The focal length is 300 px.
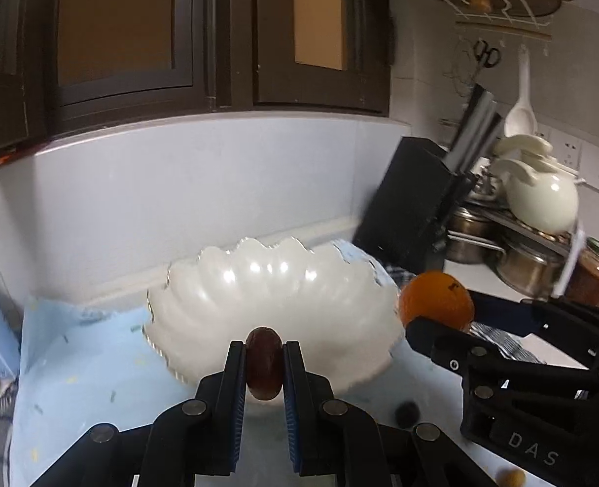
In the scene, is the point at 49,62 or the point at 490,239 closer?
the point at 49,62

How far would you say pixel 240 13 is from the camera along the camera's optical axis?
1.231ft

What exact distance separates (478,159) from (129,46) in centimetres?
58.6

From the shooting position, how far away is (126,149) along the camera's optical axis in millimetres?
305

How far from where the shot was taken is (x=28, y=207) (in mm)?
245

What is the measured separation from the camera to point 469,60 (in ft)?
1.649

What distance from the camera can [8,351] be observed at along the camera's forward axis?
214 millimetres

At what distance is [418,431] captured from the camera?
62 mm

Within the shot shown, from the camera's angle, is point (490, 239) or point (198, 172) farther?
point (490, 239)

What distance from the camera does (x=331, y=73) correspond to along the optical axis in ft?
1.722

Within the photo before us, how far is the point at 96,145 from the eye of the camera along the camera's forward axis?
10.98 inches

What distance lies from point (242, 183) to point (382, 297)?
0.246 m

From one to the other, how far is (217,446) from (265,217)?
0.427 meters

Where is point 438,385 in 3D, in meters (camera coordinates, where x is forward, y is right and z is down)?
(0.290, 0.162, 0.154)

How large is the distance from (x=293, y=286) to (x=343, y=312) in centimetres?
8.4

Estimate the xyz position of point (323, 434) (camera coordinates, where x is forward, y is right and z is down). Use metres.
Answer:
(0.067, 0.007, 0.048)

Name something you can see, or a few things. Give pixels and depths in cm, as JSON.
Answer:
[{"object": "dark red fruit", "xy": [264, 369], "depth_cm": 11.1}]

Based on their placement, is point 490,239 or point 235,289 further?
point 490,239
